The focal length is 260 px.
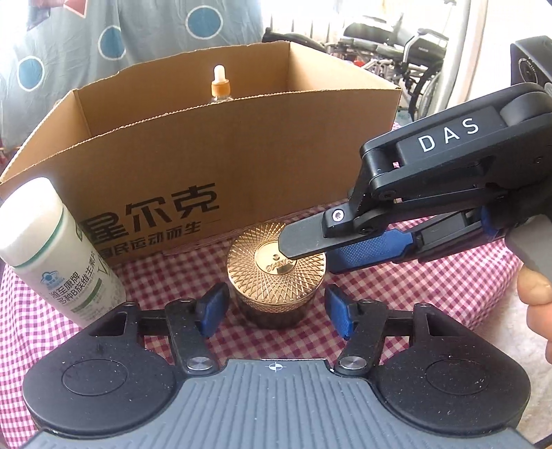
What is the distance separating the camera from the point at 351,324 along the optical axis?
8.7cm

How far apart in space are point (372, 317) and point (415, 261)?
0.122m

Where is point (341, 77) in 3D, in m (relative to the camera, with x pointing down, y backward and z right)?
(-0.127, -0.188, 0.055)

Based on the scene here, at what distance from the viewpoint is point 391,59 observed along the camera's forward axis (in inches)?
34.50

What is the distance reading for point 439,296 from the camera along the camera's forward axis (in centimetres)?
16.1

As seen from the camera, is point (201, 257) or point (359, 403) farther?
point (201, 257)

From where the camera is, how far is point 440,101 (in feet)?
2.798

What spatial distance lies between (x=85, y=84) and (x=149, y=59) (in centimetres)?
38.5

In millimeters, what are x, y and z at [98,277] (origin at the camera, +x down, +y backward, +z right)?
(29, -124, -105)

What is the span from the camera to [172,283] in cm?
16.6

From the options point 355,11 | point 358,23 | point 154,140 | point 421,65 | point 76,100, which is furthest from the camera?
point 355,11

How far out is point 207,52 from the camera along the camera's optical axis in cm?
23.6

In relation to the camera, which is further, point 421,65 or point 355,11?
point 355,11

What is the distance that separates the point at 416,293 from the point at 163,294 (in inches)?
7.02

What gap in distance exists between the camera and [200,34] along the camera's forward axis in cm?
105.1

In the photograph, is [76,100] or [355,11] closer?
[76,100]

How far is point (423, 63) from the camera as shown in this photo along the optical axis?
33.51 inches

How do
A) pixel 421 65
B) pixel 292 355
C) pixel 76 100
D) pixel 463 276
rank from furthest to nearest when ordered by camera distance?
pixel 421 65
pixel 76 100
pixel 463 276
pixel 292 355

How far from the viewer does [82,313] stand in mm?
115

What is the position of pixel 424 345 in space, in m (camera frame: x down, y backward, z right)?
(0.035, -0.062, 0.044)

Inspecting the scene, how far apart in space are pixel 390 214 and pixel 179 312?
8.6 cm

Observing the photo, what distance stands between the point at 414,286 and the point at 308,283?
0.102 meters

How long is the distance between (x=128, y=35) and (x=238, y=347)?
1.474 metres
